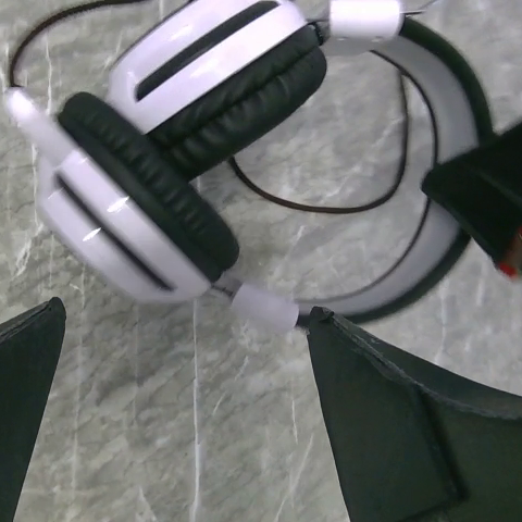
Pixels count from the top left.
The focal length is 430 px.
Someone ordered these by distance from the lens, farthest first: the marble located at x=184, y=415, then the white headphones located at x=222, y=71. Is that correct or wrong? correct
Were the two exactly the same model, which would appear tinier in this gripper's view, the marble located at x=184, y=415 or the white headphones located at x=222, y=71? the marble
